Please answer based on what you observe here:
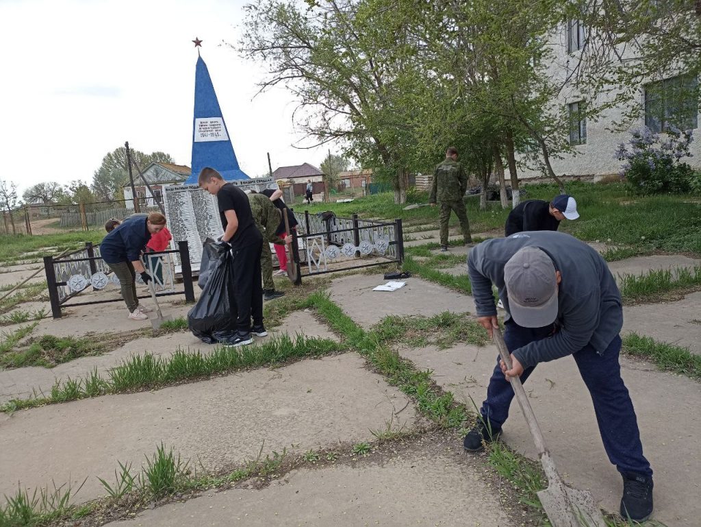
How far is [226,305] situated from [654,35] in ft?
27.3

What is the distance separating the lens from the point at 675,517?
205 cm

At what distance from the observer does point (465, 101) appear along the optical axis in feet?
33.7

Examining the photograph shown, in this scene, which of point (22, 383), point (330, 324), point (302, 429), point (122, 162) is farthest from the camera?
point (122, 162)

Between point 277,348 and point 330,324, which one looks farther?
point 330,324

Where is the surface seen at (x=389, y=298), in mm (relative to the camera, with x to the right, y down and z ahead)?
(486, 431, 6184)

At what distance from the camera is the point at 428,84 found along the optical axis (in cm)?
966

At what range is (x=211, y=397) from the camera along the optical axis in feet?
12.1

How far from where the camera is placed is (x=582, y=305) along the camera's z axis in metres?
1.99

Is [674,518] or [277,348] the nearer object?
[674,518]

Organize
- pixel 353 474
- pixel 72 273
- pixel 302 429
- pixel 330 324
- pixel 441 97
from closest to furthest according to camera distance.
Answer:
1. pixel 353 474
2. pixel 302 429
3. pixel 330 324
4. pixel 72 273
5. pixel 441 97

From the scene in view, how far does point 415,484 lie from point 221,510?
0.92m

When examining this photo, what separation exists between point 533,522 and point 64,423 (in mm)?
3003

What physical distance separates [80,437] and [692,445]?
138 inches

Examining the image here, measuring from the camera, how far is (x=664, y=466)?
2.38 meters

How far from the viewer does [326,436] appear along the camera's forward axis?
116 inches

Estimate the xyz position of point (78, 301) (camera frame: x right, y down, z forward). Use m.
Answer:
(-4.20, 0.59, 7.74)

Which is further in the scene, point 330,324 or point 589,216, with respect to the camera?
point 589,216

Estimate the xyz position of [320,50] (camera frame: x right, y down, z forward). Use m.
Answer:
(-1.03, -7.38, 17.38)

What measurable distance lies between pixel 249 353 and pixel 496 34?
588cm

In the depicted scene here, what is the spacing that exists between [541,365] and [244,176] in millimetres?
7838

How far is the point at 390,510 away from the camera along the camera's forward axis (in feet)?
7.34

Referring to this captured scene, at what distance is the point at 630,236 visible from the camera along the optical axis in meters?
8.05
